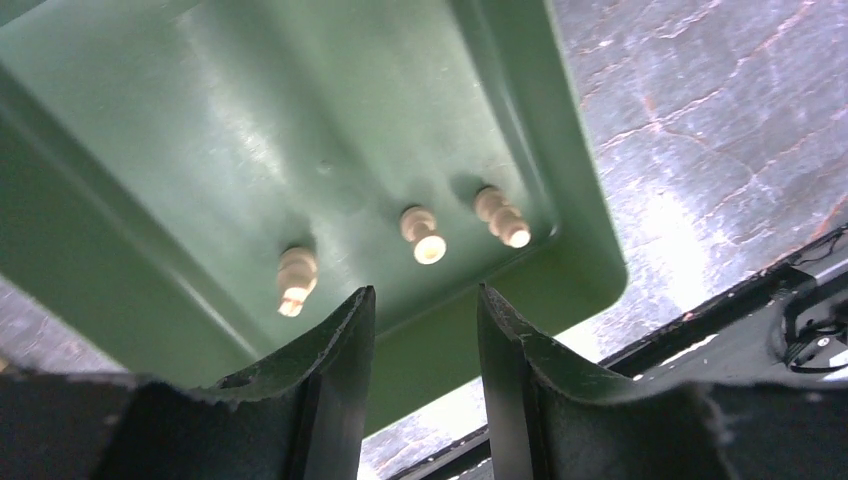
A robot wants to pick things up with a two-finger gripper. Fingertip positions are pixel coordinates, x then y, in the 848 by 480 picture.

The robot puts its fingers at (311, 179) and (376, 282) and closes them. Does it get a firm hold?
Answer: No

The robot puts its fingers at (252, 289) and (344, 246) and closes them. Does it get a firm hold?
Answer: Yes

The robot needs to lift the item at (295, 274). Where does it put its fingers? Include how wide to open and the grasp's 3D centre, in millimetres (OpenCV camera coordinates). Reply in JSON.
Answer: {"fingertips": [[271, 241], [319, 290]], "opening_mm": 34, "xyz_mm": [-62, 12, 199]}

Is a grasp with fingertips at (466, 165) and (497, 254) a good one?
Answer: Yes

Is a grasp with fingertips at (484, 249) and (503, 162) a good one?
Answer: Yes

